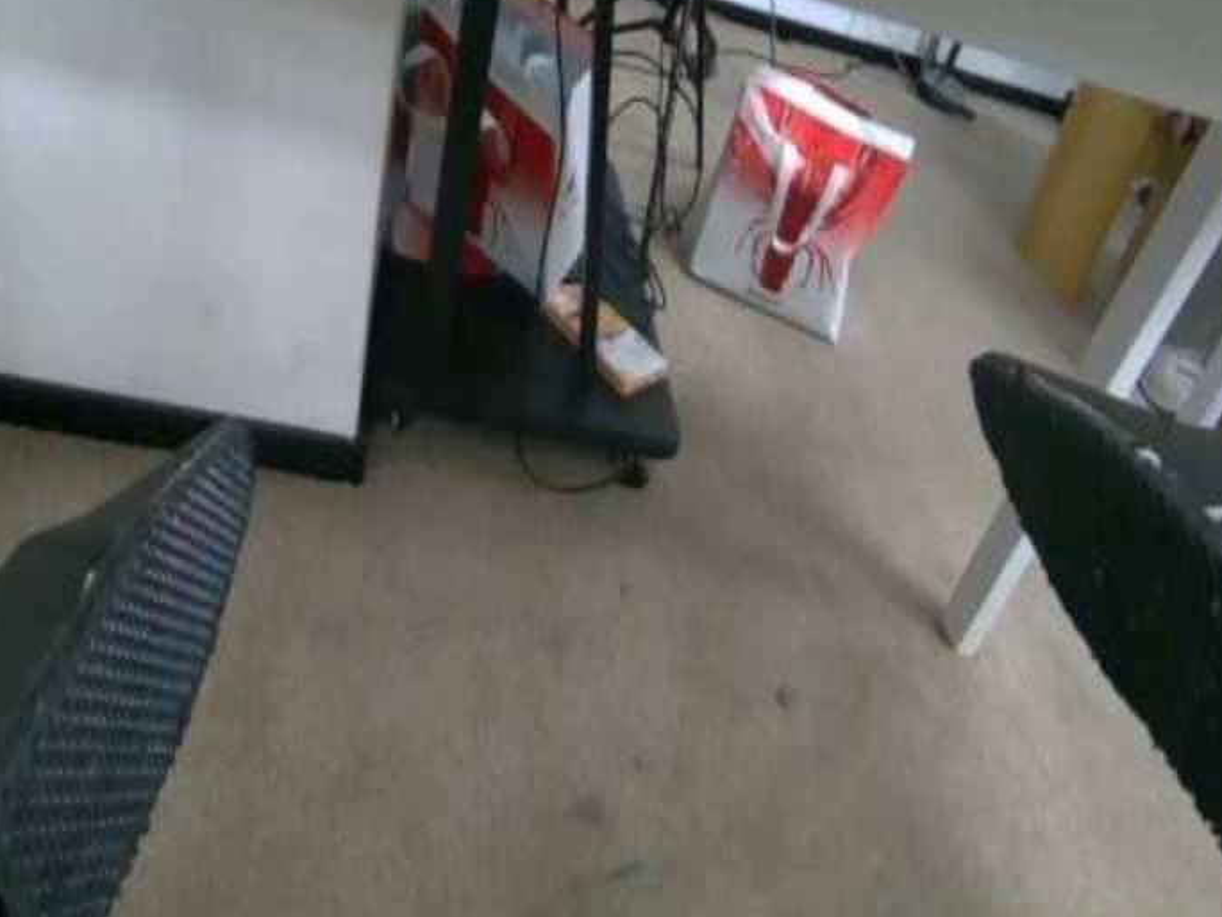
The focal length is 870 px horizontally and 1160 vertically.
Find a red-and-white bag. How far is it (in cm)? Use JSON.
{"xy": [804, 176], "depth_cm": 144.0}
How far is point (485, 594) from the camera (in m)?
0.956
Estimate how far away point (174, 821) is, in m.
0.707
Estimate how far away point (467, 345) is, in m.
1.132
